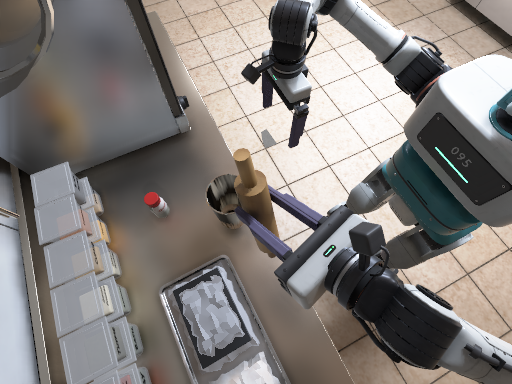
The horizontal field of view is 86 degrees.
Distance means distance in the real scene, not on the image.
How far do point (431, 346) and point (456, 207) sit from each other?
56.5 centimetres

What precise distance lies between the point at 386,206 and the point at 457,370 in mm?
1682

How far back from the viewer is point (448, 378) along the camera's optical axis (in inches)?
55.96

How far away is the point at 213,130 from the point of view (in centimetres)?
98.6

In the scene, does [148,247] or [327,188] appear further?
[327,188]

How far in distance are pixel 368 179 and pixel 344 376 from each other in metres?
0.72

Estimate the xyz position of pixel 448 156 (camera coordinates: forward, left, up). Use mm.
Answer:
(609, -423, 78)

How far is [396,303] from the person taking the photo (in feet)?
0.90

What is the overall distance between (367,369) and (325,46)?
242.0 cm

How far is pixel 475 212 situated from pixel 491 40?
110.67 inches

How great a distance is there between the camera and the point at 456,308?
155.7cm

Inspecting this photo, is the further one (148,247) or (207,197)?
(148,247)

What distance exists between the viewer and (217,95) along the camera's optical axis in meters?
2.21

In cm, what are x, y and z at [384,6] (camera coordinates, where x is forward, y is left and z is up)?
(266.1, -123.5, 178.2)

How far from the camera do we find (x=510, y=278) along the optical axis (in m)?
1.62

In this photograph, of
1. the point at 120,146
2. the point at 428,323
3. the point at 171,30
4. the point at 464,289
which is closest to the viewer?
the point at 428,323

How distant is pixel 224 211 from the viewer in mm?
856

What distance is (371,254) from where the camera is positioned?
0.26 meters

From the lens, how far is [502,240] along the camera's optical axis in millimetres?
1715

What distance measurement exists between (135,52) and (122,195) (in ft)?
1.42

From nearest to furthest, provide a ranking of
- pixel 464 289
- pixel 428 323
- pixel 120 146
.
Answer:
1. pixel 428 323
2. pixel 120 146
3. pixel 464 289

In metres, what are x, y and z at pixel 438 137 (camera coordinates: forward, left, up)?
(0.613, -0.404, 0.121)
